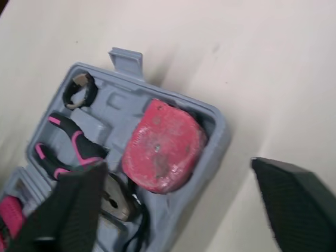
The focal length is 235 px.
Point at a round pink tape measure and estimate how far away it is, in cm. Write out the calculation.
Location: (161, 146)
Opposite edges: (144, 188), (183, 111)
Apparent size = √((183 - 144)² + (188 - 111)²) = 86 px
Actual size ≈ 5.5 cm
Distance = focal length · actual size / apparent size = 235 · 5.5 / 86 = 15.0 cm
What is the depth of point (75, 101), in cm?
24.9
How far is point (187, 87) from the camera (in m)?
0.182
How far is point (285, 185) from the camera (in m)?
0.076
